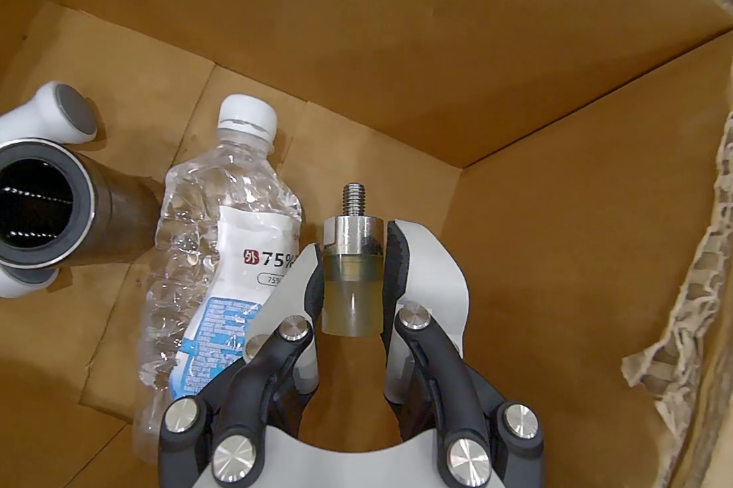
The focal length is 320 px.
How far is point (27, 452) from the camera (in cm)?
13.0
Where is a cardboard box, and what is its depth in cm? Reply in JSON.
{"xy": [573, 89], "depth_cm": 11.9}
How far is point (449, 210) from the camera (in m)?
0.220
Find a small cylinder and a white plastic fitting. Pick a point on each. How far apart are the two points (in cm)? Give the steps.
Small cylinder: at (38, 204), depth ≈ 12.9 cm
White plastic fitting: at (59, 116), depth ≈ 15.5 cm
Difference in the image plane ≈ 5.2 cm
Depth difference = 15.5 - 12.9 = 2.6 cm
Distance = √(difference in the image plane² + depth difference²) = √(5.2² + 2.6²) = 5.8 cm
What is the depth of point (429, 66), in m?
0.136
